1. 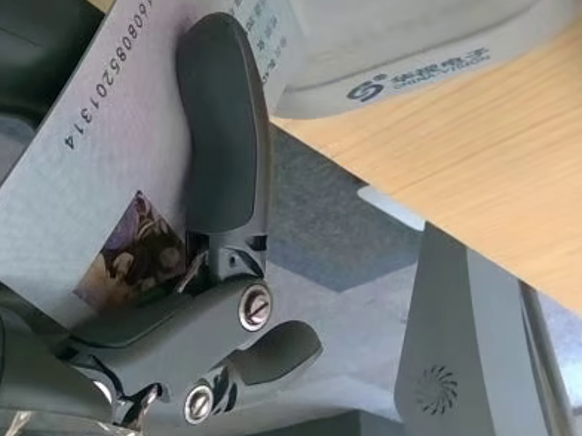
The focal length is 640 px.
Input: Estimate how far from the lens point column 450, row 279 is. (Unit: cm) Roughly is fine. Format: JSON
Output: {"value_cm": 135}
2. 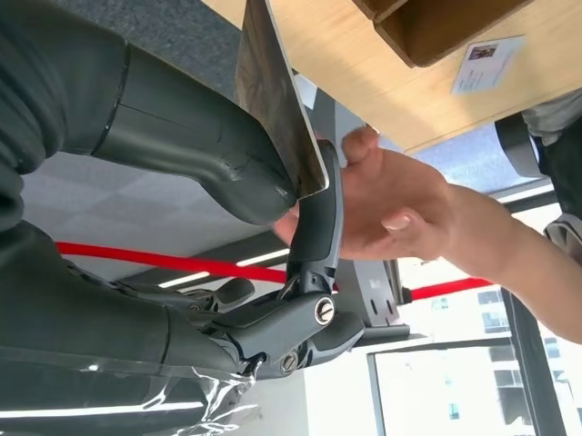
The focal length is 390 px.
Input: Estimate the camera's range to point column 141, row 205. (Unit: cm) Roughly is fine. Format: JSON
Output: {"value_cm": 281}
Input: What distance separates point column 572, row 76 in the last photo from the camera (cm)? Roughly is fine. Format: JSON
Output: {"value_cm": 46}
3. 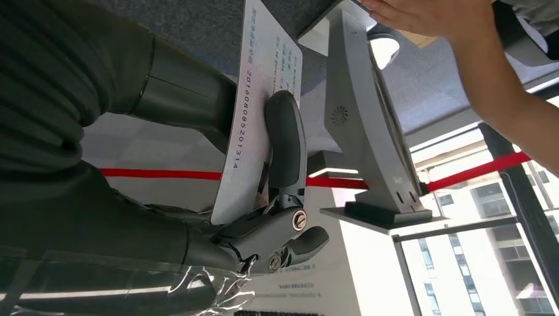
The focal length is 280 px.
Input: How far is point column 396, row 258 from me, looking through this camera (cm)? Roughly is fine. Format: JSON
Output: {"value_cm": 350}
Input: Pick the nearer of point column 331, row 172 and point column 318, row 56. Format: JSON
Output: {"value": "point column 318, row 56"}
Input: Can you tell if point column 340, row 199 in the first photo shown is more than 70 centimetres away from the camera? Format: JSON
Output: {"value": true}
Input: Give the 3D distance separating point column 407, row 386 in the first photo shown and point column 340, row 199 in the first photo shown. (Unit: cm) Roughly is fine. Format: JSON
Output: {"value_cm": 52}
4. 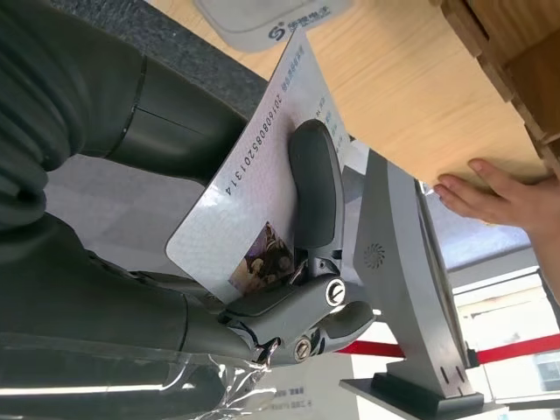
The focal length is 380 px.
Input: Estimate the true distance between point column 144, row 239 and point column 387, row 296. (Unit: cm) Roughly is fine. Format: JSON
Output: {"value_cm": 160}
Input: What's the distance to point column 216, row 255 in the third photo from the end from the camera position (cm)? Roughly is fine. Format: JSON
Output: {"value_cm": 406}
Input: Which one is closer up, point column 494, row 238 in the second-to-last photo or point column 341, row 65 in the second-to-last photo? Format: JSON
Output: {"value": "point column 341, row 65 in the second-to-last photo"}
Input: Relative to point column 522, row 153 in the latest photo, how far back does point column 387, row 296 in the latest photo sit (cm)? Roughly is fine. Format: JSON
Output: {"value_cm": 87}
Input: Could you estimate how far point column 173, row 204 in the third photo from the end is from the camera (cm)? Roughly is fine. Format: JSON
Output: {"value_cm": 283}
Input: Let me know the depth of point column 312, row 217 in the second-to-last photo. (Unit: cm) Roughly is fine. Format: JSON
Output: {"value_cm": 331}
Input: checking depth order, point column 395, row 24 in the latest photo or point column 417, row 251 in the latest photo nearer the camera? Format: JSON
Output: {"value": "point column 395, row 24 in the latest photo"}
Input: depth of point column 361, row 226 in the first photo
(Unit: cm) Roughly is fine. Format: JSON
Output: {"value_cm": 179}
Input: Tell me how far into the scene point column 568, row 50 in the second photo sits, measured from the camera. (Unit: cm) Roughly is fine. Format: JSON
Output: {"value_cm": 41}
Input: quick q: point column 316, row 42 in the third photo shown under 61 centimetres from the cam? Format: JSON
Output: {"value": false}
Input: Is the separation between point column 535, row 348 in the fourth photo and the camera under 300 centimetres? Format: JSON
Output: {"value": true}
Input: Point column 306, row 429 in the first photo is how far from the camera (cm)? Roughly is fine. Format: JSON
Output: {"value_cm": 352}
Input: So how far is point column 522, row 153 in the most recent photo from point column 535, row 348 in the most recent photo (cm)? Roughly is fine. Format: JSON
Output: {"value_cm": 123}
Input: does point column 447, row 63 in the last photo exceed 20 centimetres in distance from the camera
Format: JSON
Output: {"value": true}
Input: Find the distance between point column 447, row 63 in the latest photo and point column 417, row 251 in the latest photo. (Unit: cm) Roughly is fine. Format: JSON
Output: {"value_cm": 119}
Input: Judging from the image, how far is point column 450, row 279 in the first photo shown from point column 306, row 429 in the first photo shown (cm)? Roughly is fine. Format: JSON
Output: {"value_cm": 241}
